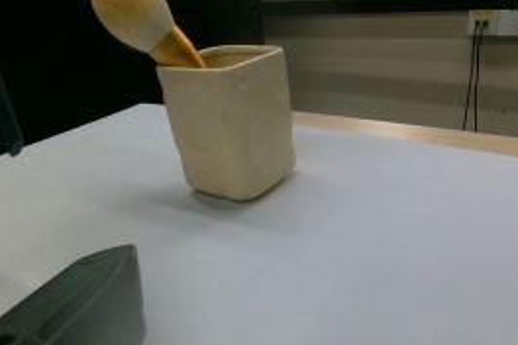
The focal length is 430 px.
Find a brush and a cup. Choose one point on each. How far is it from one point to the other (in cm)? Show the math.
Brush: pixel (138, 22), depth ≈ 29.7 cm
Cup: pixel (226, 98), depth ≈ 30.1 cm
Gap across the image ≈ 8.1 cm
Depth gap = 30.1 − 29.7 = 0.4 cm
Straight-line distance = √(gap across the image² + depth gap²) = √(8.1² + 0.4²) = 8.1 cm
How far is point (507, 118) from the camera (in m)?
1.361
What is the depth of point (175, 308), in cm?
25.1
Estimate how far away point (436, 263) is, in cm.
26.3
